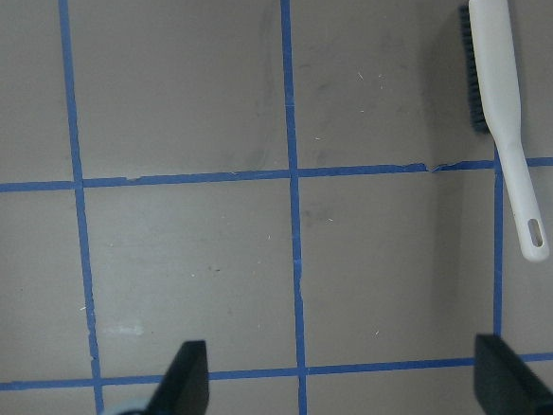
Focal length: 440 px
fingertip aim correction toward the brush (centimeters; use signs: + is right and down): [+18.1, -11.0]
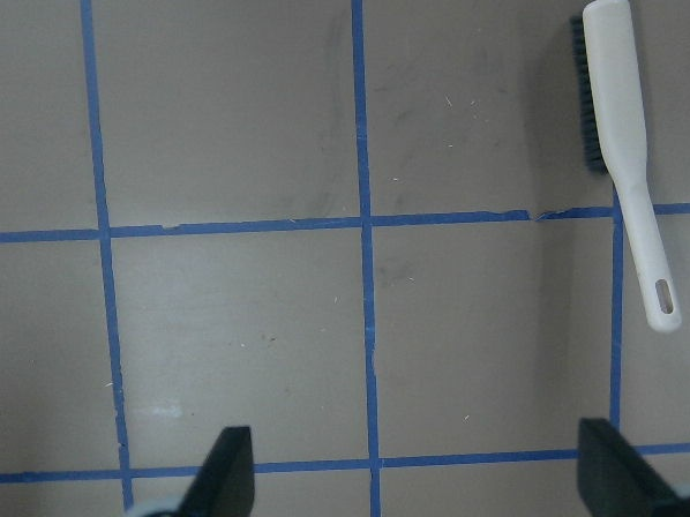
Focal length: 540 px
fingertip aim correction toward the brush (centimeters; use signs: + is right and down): [+18.7, -12.2]
